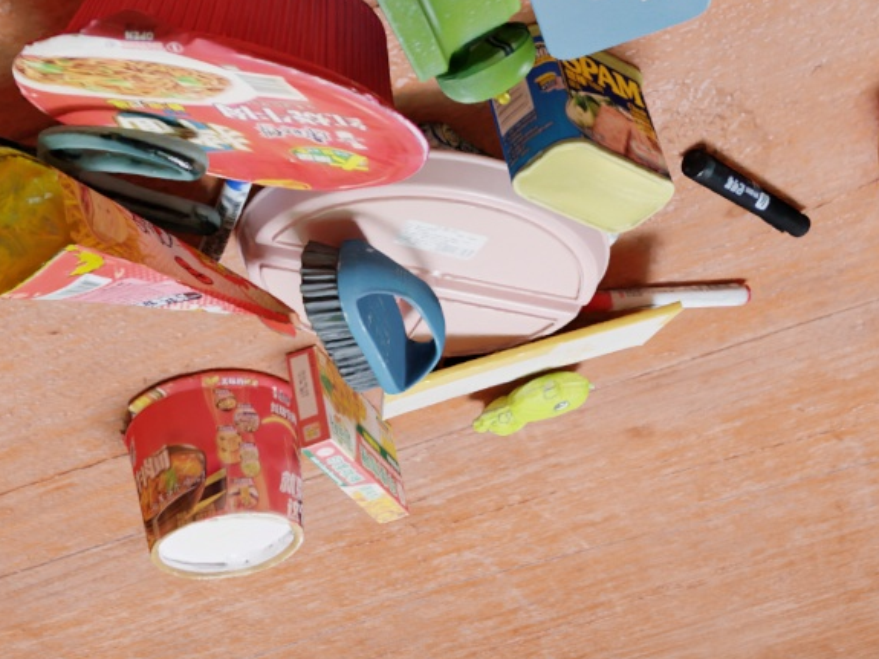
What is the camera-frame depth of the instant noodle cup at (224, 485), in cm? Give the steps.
Edge pixels: (212, 369), (212, 576)
Actual span across the line of sight ≈ 15.0 cm
Span in pixels = 576 − 369 = 207 px
Focal length ≈ 1400 px
Distance = focal length × actual span ÷ span in pixels = 1400 × 15.0 ÷ 207 = 101.4 cm
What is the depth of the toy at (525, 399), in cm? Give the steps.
Edge pixels: (472, 426), (589, 381)
Actual span across the line of sight ≈ 9.6 cm
Span in pixels = √((589 − 472)² + (426 − 381)²) = 125 px
Distance = focal length × actual span ÷ span in pixels = 1400 × 9.6 ÷ 125 = 107.5 cm
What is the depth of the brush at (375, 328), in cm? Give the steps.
Edge pixels: (364, 241), (364, 391)
Actual span across the line of sight ≈ 8.9 cm
Span in pixels = 391 − 241 = 150 px
Distance = focal length × actual span ÷ span in pixels = 1400 × 8.9 ÷ 150 = 83.1 cm
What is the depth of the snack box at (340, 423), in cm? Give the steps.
Edge pixels: (289, 375), (406, 505)
Actual span across the line of sight ≈ 12.9 cm
Span in pixels = √((406 − 289)² + (505 − 375)²) = 175 px
Distance = focal length × actual span ÷ span in pixels = 1400 × 12.9 ÷ 175 = 103.2 cm
